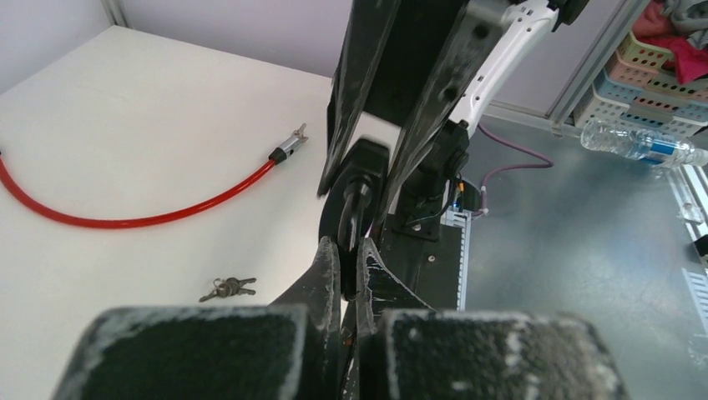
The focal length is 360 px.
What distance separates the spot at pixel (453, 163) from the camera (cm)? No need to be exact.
About 48 cm from the camera.

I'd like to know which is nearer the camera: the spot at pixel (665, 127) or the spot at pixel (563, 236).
Looks like the spot at pixel (563, 236).

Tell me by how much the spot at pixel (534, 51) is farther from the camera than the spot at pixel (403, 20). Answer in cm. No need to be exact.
Estimated 49 cm.

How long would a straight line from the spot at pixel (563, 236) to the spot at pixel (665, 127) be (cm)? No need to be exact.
Looks like 34 cm.

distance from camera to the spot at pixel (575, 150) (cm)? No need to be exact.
Around 70 cm.

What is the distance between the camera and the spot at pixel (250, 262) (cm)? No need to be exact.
48 cm or so.

